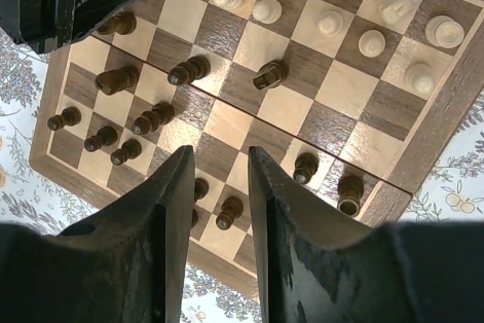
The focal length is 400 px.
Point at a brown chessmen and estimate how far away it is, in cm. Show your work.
Location: (71, 116)
Edges: (48, 123), (80, 113)
Size in pixels = √((80 − 48)² + (123 − 113)²) = 34 px
Actual size ≈ 2.8 cm
Depth = focal length × actual size / size in pixels = 400 × 2.8 / 34 = 32.9 cm
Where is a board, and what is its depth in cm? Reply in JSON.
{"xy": [345, 106], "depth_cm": 26.1}
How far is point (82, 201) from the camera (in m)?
0.39
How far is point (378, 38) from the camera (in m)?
0.24
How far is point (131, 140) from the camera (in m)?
0.32
